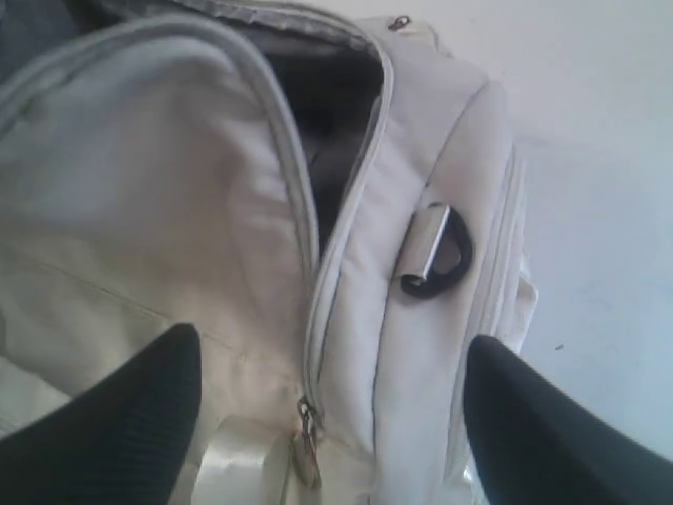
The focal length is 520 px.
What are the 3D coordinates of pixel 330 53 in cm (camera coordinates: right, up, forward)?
(-0.3, 10.8, 31.6)

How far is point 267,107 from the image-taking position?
0.943ft

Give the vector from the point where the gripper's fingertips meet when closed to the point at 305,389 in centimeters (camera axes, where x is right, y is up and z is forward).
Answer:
(-1.3, -4.0, 11.7)

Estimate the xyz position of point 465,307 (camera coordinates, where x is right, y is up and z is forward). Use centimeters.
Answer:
(5.7, -3.4, 23.0)

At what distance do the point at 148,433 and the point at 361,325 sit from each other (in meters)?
0.147

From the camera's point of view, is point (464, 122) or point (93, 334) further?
point (93, 334)

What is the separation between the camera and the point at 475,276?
0.779 ft

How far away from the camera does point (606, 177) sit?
459 millimetres

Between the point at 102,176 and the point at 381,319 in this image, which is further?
the point at 102,176

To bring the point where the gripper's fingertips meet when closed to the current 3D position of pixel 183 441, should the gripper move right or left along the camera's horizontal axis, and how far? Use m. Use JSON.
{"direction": "left", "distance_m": 0.031}

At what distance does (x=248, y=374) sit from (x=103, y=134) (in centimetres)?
17.5

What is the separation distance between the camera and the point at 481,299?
0.232 m

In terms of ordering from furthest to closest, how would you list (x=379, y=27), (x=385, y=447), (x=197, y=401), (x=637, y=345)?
(x=637, y=345), (x=379, y=27), (x=385, y=447), (x=197, y=401)

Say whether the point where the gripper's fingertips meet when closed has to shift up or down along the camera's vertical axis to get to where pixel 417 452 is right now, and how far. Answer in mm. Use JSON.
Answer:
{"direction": "down", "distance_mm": 64}

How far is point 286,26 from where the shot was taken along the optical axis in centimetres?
31.5

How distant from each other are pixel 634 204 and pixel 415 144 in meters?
0.278

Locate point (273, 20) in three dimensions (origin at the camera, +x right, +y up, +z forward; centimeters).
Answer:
(-3.7, 12.7, 31.5)

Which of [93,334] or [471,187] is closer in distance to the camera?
[471,187]

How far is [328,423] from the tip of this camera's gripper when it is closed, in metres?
0.125

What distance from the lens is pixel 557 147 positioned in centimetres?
47.7

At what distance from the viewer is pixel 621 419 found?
1.213 feet

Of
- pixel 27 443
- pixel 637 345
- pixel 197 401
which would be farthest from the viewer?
pixel 637 345

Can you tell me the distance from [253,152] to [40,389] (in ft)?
0.678

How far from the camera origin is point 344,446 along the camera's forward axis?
9.20 inches

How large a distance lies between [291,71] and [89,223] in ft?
0.552

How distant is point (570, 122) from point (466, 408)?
43.9 centimetres

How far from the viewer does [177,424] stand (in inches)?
4.00
